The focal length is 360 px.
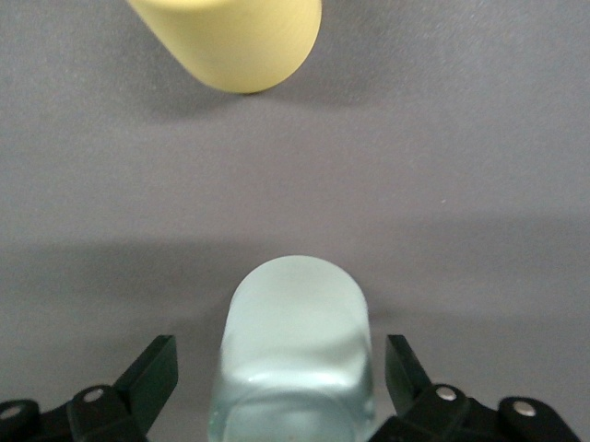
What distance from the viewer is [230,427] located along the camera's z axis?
119mm

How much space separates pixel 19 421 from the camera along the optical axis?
0.308ft

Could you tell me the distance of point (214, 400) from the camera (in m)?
0.129

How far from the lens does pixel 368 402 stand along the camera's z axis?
12.2cm

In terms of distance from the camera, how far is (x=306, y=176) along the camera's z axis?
182 millimetres

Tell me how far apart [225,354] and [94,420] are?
53mm

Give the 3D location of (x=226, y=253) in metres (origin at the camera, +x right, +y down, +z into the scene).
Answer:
(-0.038, 0.017, 0.190)

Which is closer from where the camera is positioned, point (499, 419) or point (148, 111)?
point (499, 419)

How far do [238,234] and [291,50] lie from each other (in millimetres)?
93

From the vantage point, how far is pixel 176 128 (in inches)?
6.98

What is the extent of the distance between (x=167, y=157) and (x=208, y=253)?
0.178 ft

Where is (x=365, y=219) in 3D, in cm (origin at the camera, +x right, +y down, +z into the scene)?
(3.6, -0.1, 18.7)

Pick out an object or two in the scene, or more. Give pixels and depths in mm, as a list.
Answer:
- pale grey-green cup (297, 355): 117 mm

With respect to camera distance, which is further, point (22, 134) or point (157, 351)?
point (22, 134)

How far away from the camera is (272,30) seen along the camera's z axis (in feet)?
0.384

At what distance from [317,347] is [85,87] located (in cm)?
16.4

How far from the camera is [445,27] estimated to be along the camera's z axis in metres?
0.168

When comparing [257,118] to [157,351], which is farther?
[257,118]
